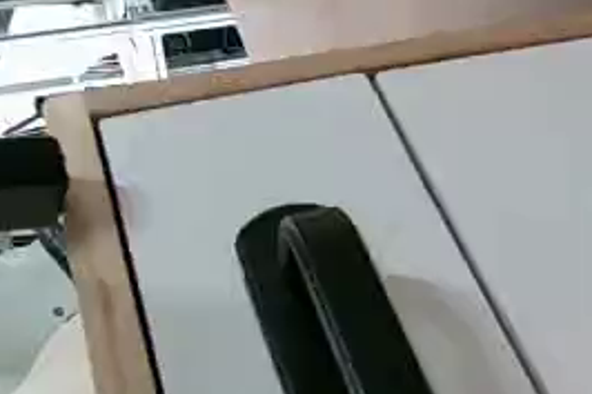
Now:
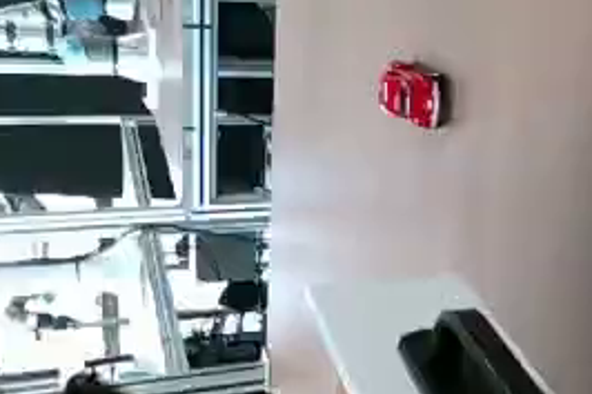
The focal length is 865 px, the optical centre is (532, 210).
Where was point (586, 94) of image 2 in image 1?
out of view
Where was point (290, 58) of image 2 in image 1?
out of view
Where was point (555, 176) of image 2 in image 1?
out of view
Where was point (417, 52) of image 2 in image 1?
out of view
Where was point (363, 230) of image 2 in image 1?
out of view
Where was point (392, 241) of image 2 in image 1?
out of view
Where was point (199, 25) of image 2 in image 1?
out of view
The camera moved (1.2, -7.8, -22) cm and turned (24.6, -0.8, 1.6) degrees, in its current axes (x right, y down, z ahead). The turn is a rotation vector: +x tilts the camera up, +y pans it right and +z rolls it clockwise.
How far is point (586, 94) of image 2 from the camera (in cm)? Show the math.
Match in image 1: out of view, so can't triangulate
Depth by eye ≈ 53.4 cm
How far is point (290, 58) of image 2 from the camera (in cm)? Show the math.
Match in image 1: out of view, so can't triangulate
Depth by eye ≈ 126.8 cm
